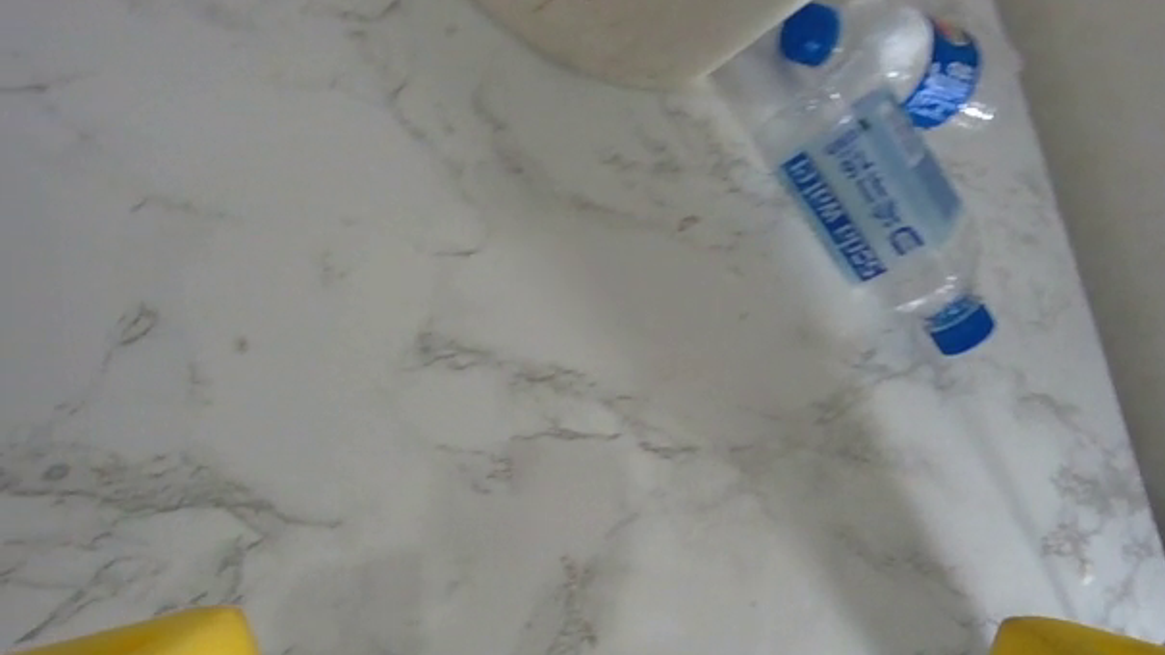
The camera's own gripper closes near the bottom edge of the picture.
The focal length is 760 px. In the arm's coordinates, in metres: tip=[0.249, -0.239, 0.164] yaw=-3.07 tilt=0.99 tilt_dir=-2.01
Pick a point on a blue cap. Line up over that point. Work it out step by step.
Blue cap: at (811, 29)
Spot straight below the gripper: (303, 644)
Error right in the image ≈ 0.206 m
Error up in the image ≈ 0.312 m
Image right, in the arm's axes = (cos(yaw), sin(yaw)) = (cos(-3.07), sin(-3.07)) = (-0.997, -0.072)
Image up, in the arm's axes = (-sin(yaw), cos(yaw)) = (0.072, -0.997)
Move = error right × image right + error up × image up = 0.206 × (-0.997, -0.072) + 0.312 × (0.072, -0.997) = (-0.183, -0.326) m
Goal = tip + move = (0.249, -0.239) + (-0.183, -0.326) = (0.066, -0.565) m
Length of the move = √((-0.183)² + (-0.326)²) = 0.374 m
Lined up before the move (within 0.02 m)? 0.374 ≥ 0.02, so no
